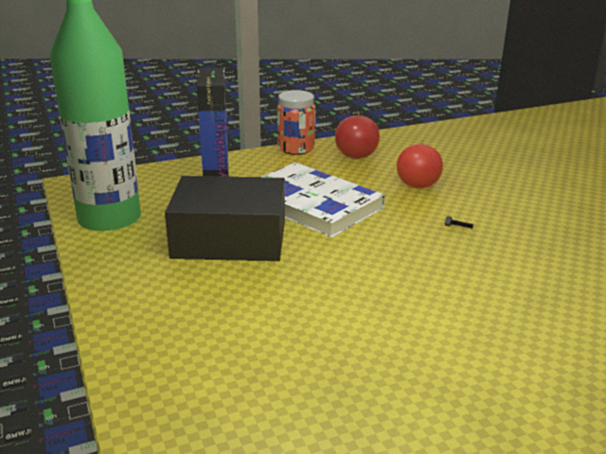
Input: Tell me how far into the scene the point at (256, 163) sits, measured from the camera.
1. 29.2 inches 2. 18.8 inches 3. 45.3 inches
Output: 3
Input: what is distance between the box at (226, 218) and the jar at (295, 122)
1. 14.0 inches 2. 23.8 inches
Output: 1
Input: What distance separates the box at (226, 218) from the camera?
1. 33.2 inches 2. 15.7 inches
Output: 1
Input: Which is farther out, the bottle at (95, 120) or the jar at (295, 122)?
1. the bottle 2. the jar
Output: 2
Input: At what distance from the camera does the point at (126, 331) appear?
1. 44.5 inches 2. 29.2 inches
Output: 2
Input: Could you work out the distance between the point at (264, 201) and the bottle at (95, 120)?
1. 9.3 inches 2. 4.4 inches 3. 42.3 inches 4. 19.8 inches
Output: 1
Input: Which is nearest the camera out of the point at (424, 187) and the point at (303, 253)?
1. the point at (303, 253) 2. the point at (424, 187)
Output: 1
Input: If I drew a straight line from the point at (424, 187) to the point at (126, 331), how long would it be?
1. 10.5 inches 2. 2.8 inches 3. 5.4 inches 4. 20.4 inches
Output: 4
